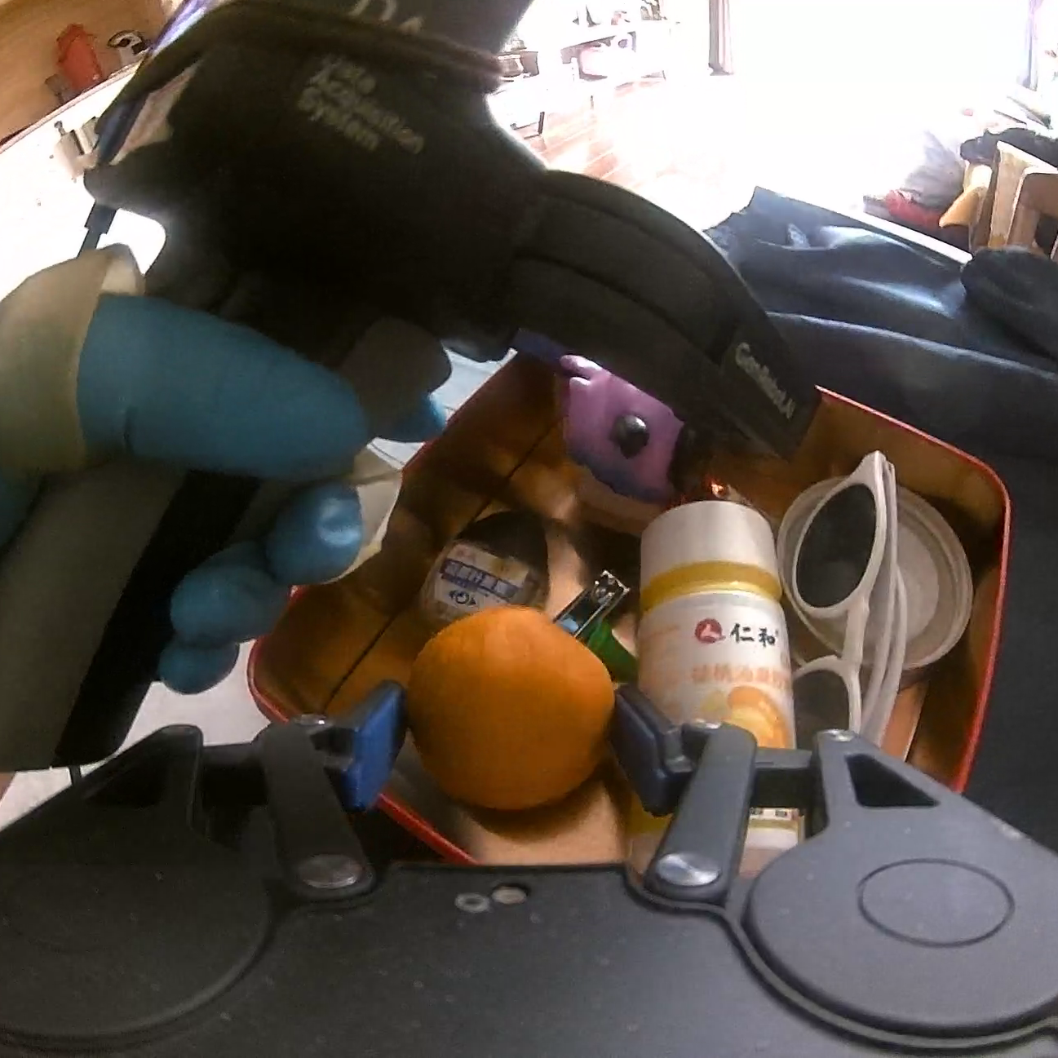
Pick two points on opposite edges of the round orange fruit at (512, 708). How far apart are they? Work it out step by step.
True size ≈ 4.3 cm
Edge pixels: (407, 708), (613, 708)
Size in the image = 613 − 407 = 206 px
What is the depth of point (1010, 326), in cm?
27.3
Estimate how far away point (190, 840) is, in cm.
5.7
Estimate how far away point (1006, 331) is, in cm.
27.3
